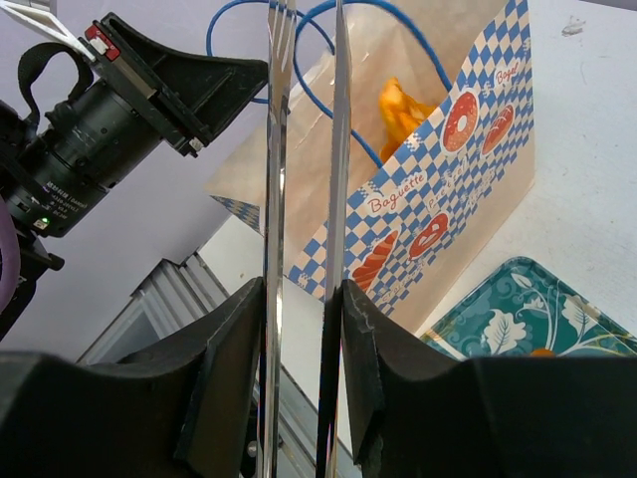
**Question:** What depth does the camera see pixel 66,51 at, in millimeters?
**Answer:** 246 millimeters.

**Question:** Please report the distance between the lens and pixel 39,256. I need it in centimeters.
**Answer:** 25.8 centimeters.

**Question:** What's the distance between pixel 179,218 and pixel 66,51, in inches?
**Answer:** 18.8 inches.

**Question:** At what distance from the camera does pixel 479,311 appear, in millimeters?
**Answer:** 469 millimeters.

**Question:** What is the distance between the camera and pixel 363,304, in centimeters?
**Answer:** 11.5 centimeters.

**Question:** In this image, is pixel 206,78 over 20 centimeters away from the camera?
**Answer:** Yes.

